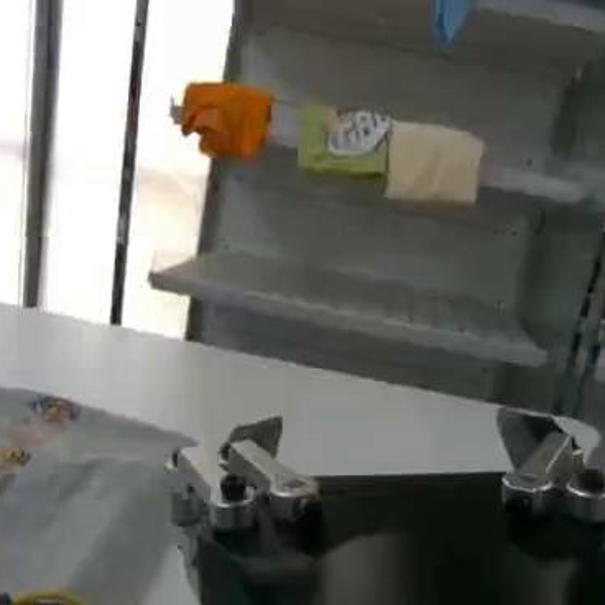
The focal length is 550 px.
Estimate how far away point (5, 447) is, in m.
0.38
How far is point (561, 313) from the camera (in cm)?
133.5
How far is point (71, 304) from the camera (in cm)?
190.3
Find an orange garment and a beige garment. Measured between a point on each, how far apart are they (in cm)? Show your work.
Orange garment: at (227, 110), depth ≈ 112.0 cm
Beige garment: at (434, 152), depth ≈ 112.6 cm
Difference in the image plane ≈ 43.6 cm
Depth difference = 112.6 - 112.0 = 0.6 cm
Straight-line distance = √(difference in the image plane² + depth difference²) = √(43.6² + 0.6²) = 43.6 cm
